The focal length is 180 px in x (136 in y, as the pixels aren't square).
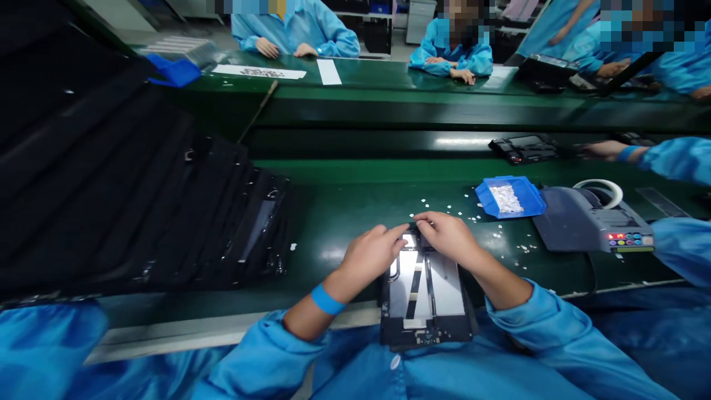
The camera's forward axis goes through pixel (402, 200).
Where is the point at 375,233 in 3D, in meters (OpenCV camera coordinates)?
(-0.049, 0.080, 0.325)

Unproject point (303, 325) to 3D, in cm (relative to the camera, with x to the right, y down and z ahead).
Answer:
(-13.0, 21.8, 23.2)

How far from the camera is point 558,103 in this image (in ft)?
3.190

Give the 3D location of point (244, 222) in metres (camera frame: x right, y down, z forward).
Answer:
(-0.244, 0.045, 0.274)

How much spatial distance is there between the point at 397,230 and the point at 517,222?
1.115 feet

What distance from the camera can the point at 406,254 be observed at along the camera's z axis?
35.7 cm

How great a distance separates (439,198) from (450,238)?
0.692 ft

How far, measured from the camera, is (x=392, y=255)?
0.309 meters

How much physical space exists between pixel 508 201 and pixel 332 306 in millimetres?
497

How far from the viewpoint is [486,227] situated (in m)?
0.449

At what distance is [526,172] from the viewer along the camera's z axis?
58.4 cm

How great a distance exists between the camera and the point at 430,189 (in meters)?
0.481

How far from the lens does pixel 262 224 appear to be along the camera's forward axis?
0.956ft

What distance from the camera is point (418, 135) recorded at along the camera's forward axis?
0.638m

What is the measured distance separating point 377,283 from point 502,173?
543mm

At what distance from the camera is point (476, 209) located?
473 mm
